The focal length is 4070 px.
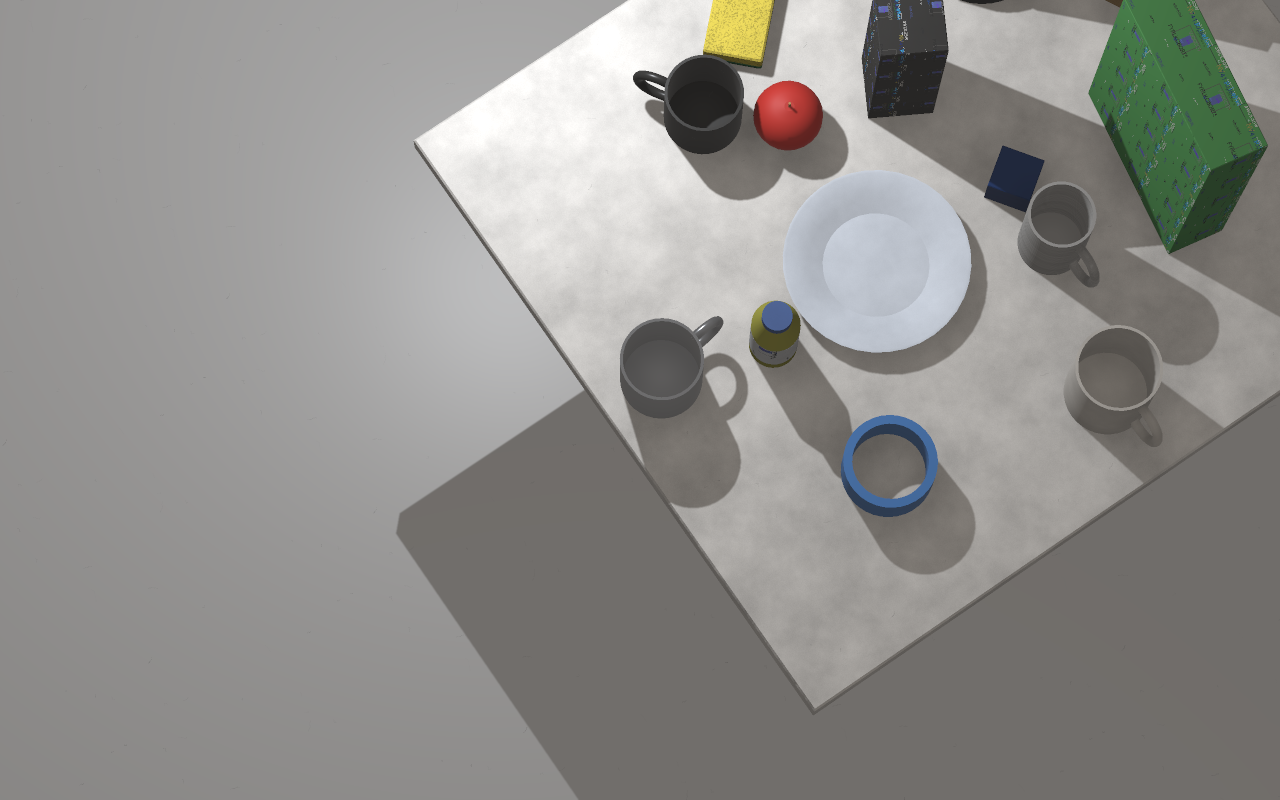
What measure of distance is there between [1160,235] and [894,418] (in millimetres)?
341

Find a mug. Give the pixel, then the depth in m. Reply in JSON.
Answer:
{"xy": [1059, 232], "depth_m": 4.118}

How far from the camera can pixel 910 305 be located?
4.10 m

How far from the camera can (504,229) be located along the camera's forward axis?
412.1 centimetres

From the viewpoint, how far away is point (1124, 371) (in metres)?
4.09

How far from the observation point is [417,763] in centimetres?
460.7

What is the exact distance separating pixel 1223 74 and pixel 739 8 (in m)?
0.55

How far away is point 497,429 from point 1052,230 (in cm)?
84.4

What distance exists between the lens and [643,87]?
412.1cm

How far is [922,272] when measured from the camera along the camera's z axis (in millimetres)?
4108

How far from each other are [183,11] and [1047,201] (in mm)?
1222

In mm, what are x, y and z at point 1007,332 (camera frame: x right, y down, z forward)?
(370, -68, 4098)

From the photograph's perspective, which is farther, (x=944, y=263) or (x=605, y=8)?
(x=605, y=8)

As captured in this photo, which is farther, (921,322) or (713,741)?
(713,741)

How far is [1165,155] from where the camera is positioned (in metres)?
3.96

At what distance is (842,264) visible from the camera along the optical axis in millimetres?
4109

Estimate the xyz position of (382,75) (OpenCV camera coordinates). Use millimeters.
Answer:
(-303, -382, 4787)
